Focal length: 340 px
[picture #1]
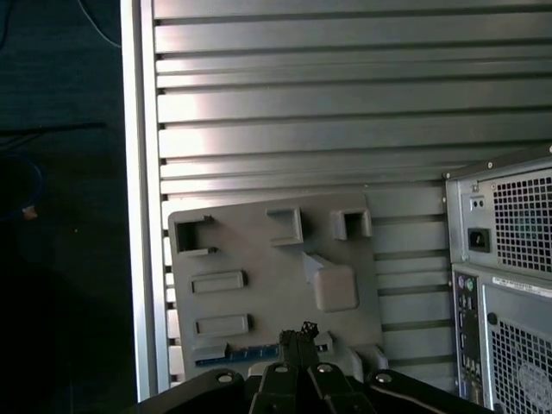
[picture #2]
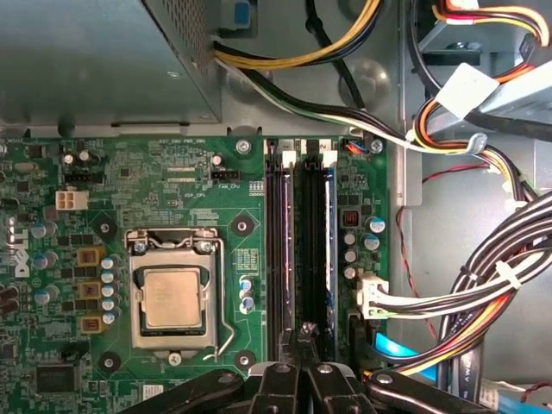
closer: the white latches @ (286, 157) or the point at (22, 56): the point at (22, 56)
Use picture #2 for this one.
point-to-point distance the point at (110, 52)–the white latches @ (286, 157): 98 millimetres
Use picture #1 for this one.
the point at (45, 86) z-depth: 1209 millimetres
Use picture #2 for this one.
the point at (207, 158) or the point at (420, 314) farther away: the point at (207, 158)
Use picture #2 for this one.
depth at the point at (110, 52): 99 millimetres
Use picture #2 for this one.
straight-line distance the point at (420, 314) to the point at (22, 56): 174 millimetres
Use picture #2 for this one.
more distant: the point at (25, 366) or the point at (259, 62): the point at (25, 366)
